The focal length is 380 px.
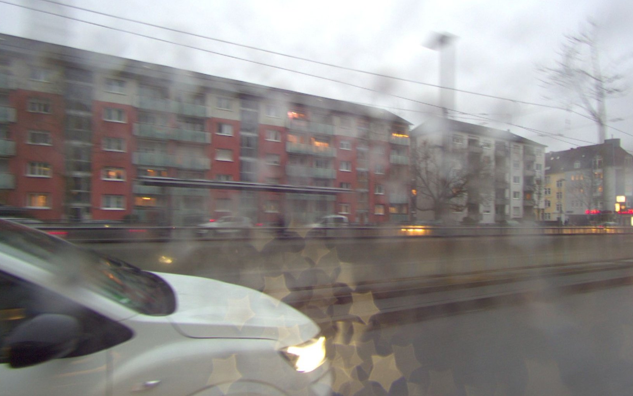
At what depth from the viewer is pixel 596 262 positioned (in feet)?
32.2

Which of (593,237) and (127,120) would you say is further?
(127,120)

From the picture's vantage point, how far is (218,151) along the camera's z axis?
4072 centimetres

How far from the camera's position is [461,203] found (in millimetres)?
55840

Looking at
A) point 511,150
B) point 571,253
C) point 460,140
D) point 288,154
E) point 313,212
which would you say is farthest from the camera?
point 511,150

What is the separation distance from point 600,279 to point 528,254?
1.56 m

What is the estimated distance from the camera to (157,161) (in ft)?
122

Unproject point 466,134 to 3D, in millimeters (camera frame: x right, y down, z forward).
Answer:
(24423, -9924, 62480)

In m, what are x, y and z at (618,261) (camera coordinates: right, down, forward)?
(8.07, 1.63, 10.19)

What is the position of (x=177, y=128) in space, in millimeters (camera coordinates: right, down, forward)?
(-13916, -6634, 38218)

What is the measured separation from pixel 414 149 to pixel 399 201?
25.8 ft

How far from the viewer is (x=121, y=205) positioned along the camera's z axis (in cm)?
3567

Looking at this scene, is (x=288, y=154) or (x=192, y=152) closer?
(x=192, y=152)

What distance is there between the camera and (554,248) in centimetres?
894

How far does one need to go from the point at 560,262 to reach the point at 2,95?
1613 inches

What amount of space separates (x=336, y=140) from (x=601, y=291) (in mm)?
42024

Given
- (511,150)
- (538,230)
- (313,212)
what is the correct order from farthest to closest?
(511,150) > (313,212) > (538,230)

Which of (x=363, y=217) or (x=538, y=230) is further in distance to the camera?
(x=363, y=217)

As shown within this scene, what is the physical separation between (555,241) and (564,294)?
2171mm

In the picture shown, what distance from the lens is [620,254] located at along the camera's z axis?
410 inches

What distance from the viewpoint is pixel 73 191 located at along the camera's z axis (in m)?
36.1

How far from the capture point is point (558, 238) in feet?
28.7

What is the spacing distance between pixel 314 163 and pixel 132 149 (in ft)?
69.4
